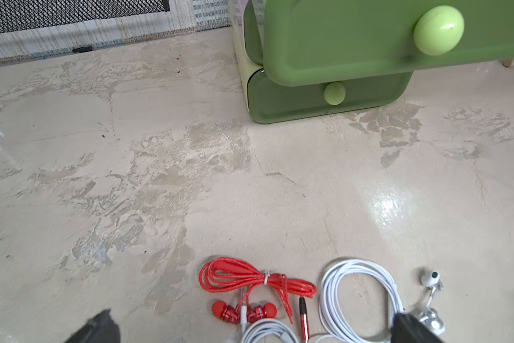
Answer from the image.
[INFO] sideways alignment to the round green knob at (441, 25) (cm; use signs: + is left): -9.8
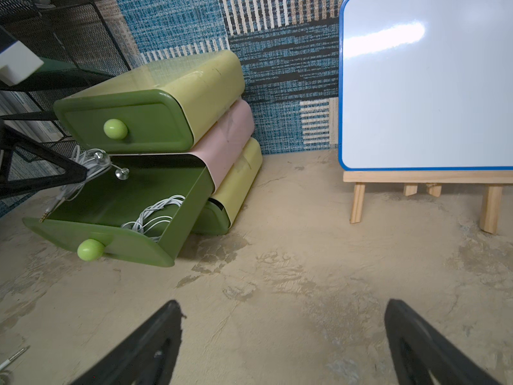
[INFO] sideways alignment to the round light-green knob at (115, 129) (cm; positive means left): 21.7
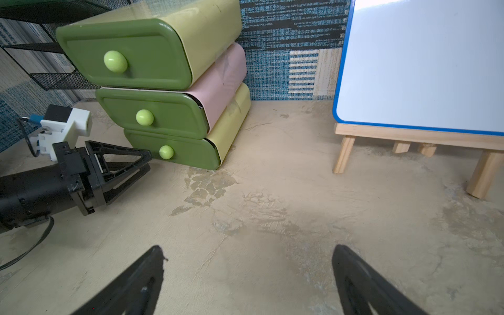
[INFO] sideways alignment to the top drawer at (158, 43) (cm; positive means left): 10.7
